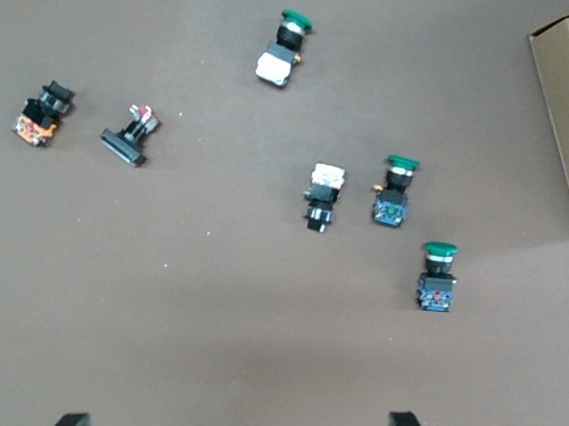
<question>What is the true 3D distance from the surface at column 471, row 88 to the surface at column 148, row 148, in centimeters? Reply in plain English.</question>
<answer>The surface at column 471, row 88 and the surface at column 148, row 148 sit about 38.3 centimeters from each other.</answer>
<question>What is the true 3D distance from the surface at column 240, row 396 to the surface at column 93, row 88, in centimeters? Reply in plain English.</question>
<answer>The surface at column 240, row 396 and the surface at column 93, row 88 sit about 41.8 centimeters from each other.</answer>
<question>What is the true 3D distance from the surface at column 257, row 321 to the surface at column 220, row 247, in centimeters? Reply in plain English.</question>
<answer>The surface at column 257, row 321 and the surface at column 220, row 247 sit about 10.3 centimeters from each other.</answer>
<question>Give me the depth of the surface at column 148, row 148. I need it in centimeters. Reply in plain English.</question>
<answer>By my estimate, the surface at column 148, row 148 is 61.1 centimeters from the camera.</answer>
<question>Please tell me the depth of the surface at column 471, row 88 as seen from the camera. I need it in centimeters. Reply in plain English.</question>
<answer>The surface at column 471, row 88 appears at a camera distance of 59.4 centimeters.</answer>
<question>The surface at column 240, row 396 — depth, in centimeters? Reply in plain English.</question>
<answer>The camera sees the surface at column 240, row 396 at a depth of 62.7 centimeters.</answer>
